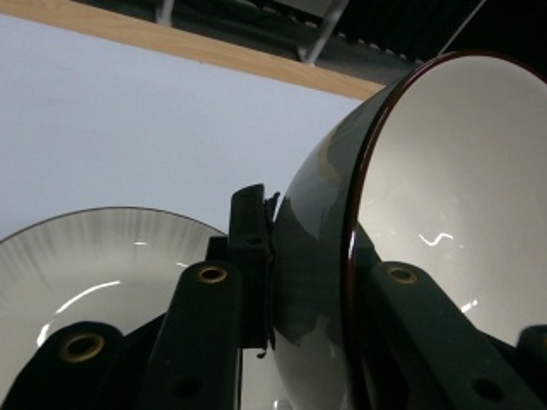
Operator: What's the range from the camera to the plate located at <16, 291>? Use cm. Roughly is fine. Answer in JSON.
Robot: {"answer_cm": 17}
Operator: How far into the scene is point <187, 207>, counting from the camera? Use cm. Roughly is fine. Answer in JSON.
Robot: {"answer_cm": 26}
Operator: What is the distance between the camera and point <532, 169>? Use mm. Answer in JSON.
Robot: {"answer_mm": 171}
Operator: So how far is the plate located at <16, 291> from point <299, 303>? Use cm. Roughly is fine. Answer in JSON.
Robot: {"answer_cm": 16}
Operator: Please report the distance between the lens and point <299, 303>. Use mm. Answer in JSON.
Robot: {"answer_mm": 85}
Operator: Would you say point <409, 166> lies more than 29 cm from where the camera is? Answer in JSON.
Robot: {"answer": false}
